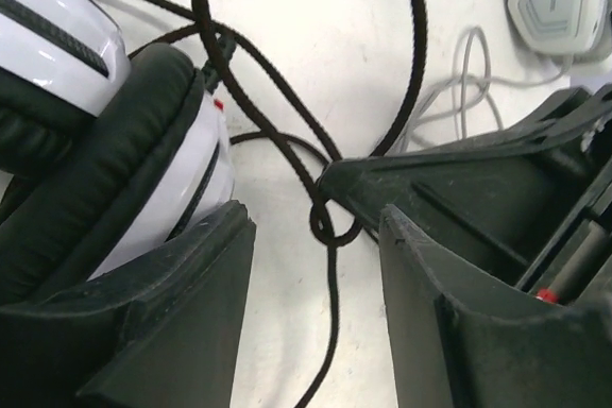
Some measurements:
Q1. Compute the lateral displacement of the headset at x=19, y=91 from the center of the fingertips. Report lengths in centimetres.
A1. Left: 6.7 cm

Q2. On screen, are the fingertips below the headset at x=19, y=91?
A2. Yes

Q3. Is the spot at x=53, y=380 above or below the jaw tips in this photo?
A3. Below

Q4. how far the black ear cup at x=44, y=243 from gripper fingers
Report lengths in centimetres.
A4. 7.5 cm

